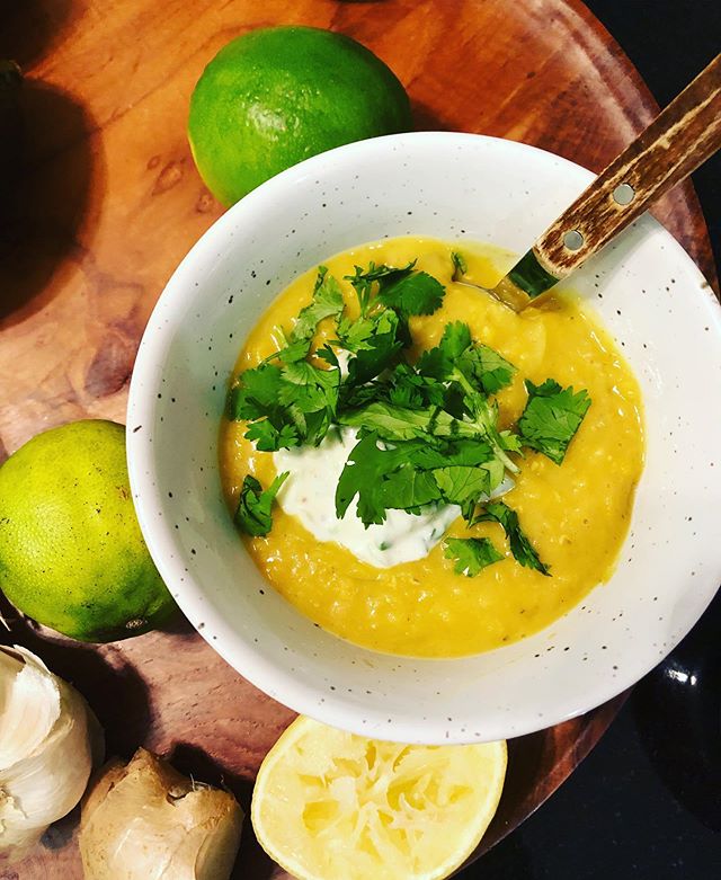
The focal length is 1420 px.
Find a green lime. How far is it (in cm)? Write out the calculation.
Position in the image: (287, 104)
Opposite edges: (190, 138), (389, 70)
Size in the image = √((389 − 190)² + (138 − 70)²) = 210 px
Physical size ≈ 5.3 cm
Distance from the camera = focal length × physical size / size in the image = 1420 × 5.3 / 210 = 35.8 cm
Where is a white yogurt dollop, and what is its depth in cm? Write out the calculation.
Position in the image: (349, 529)
Opposite edges: (273, 456), (428, 551)
Size in the image = √((428 − 273)² + (551 − 456)²) = 182 px
Physical size ≈ 4.5 cm
Distance from the camera = focal length × physical size / size in the image = 1420 × 4.5 / 182 = 35.1 cm
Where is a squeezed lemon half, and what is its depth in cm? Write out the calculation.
Position in the image: (373, 805)
Opposite edges: (251, 807), (497, 802)
Size in the image = √((497 − 251)² + (807 − 802)²) = 246 px
Physical size ≈ 6.9 cm
Distance from the camera = focal length × physical size / size in the image = 1420 × 6.9 / 246 = 39.8 cm
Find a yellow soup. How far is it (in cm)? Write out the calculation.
Position in the image: (537, 495)
Opposite edges: (362, 643), (575, 302)
Size in the image = √((575 − 362)² + (643 − 302)²) = 402 px
Physical size ≈ 9.9 cm
Distance from the camera = focal length × physical size / size in the image = 1420 × 9.9 / 402 = 35.0 cm
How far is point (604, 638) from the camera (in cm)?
34.1
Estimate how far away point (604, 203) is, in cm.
32.5
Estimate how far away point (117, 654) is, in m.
0.40
